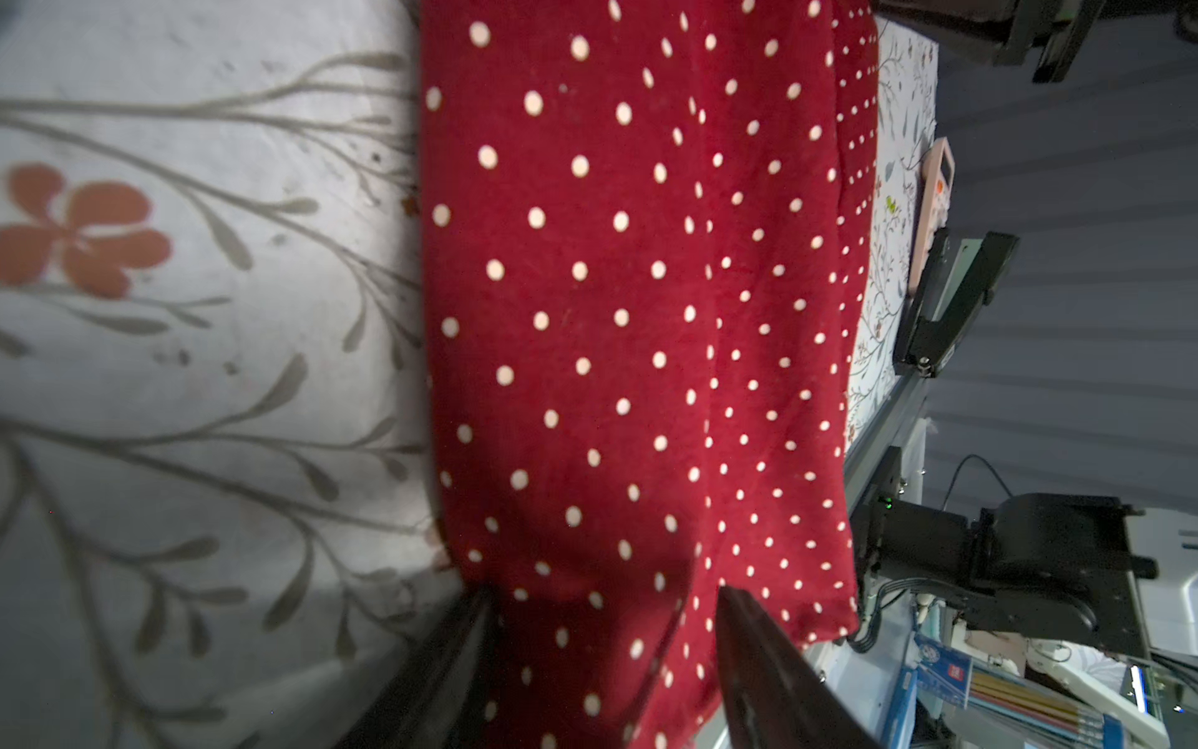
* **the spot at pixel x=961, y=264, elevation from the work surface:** 3.8 cm
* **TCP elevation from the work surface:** 1.8 cm
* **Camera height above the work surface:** 8.0 cm
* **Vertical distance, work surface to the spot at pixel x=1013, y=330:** 7.6 cm
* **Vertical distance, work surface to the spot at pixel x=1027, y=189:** 7.6 cm
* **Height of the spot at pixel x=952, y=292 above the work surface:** 3.5 cm
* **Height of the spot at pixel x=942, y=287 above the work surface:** 2.7 cm
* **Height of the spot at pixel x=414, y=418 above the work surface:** 0.0 cm
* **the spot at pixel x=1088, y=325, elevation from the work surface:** 13.2 cm
